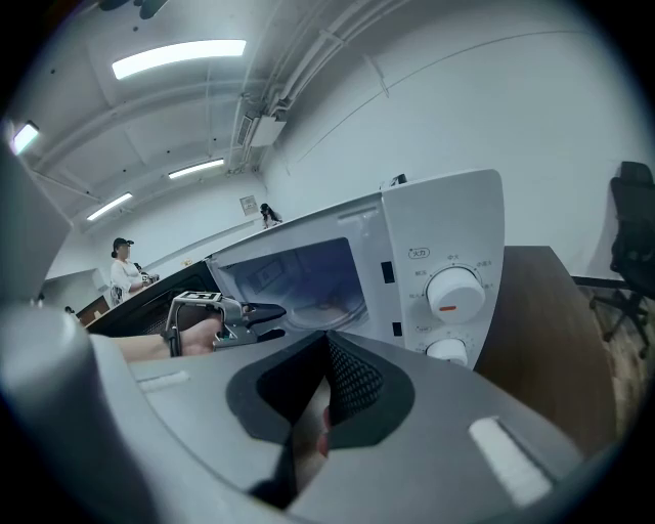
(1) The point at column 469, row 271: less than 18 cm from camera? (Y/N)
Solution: Y
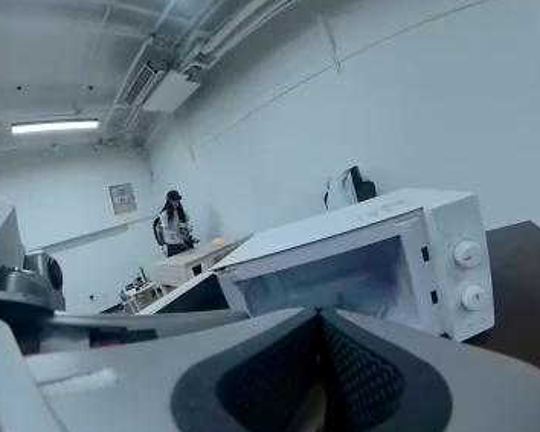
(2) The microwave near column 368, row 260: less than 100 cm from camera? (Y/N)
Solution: Y
